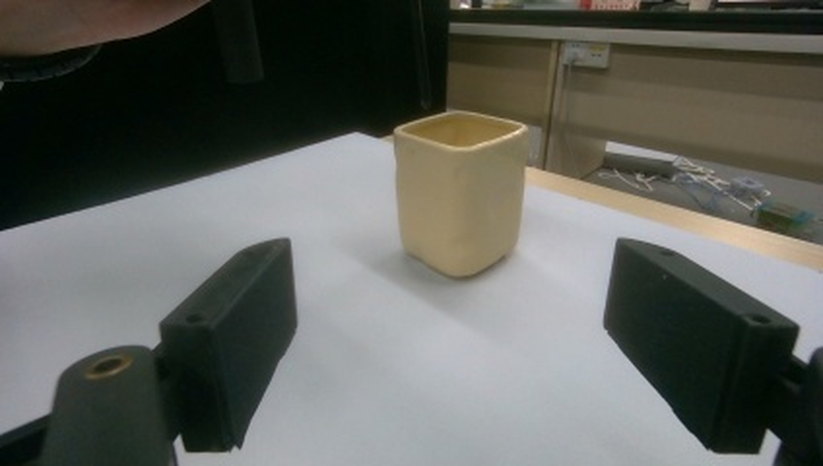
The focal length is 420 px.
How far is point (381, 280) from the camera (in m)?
0.342
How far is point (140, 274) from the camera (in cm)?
36.0
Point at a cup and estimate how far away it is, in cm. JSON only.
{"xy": [460, 150], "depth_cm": 27.9}
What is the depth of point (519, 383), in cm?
24.8
